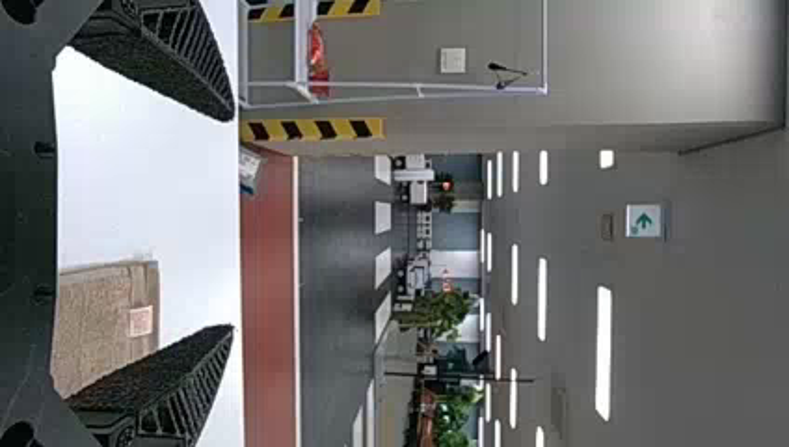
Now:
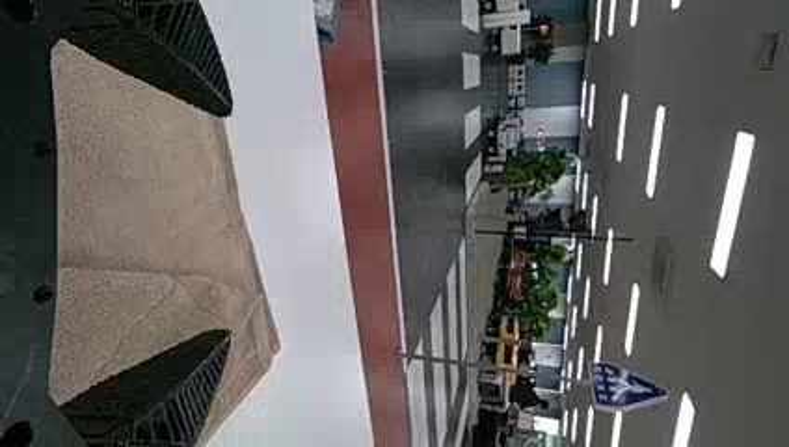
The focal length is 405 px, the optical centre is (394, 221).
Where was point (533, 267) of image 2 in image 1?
[444, 409]
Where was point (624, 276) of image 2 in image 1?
[529, 419]
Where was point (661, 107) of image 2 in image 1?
[543, 259]
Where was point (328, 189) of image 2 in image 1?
[234, 371]
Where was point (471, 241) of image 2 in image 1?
[380, 382]
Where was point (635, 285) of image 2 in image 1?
[539, 429]
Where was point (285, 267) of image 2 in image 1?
out of view
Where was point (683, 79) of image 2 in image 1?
[556, 238]
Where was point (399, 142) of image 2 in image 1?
[309, 284]
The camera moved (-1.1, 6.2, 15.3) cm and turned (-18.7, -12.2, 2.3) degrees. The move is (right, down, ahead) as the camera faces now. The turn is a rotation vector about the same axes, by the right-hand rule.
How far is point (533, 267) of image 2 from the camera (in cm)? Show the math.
In image 1: (444, 409)
Lens distortion: small
Corrected for the turn = (444, 409) rotated by (18.7, 12.2, -2.3) degrees = (532, 266)
Parallax in x = 532 - 533 = -1 px, too small to triangulate
Depth ≈ 1336.1 cm
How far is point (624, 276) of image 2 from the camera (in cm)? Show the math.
In image 1: (529, 419)
Lens distortion: small
Corrected for the turn = (529, 419) rotated by (18.7, 12.2, -2.3) degrees = (620, 277)
Parallax in x = 620 - 624 = -4 px, too small to triangulate
Depth ≈ 717.9 cm
